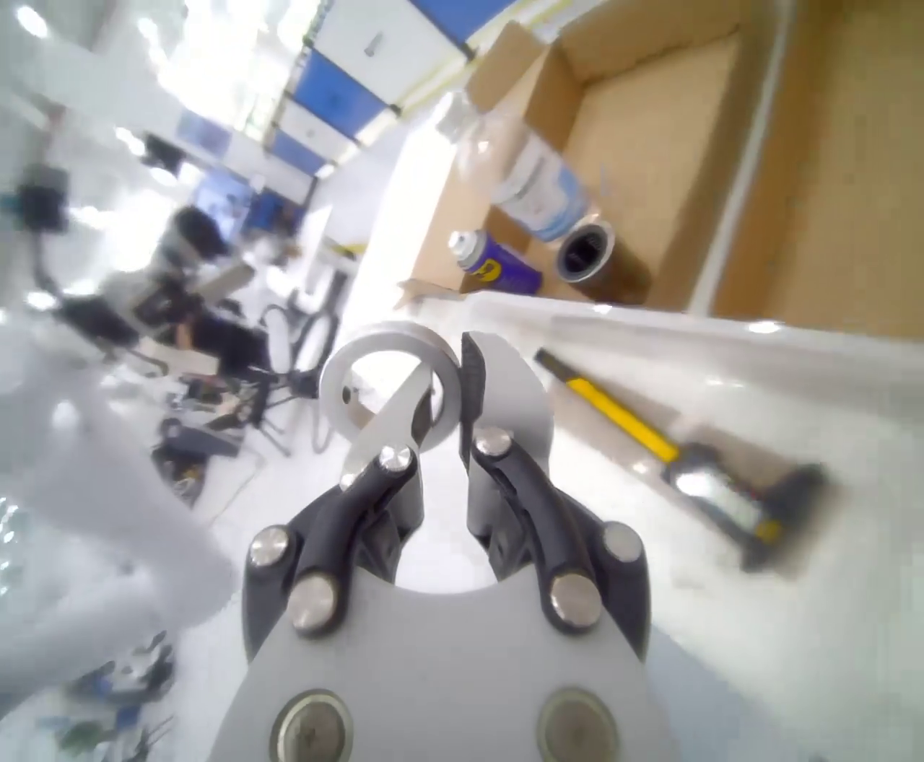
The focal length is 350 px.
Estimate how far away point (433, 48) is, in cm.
290.0
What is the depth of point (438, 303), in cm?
55.7
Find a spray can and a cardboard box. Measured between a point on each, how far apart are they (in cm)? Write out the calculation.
Spray can: at (482, 257), depth: about 33.6 cm
Cardboard box: at (650, 96), depth: about 32.7 cm
Offset in the image plane: about 23.7 cm
Depth offset = 33.6 - 32.7 = 0.9 cm
Distance = sqrt(offset in the image plane^2 + depth offset^2) = sqrt(23.7^2 + 0.9^2) = 23.7 cm
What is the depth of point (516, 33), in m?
0.39
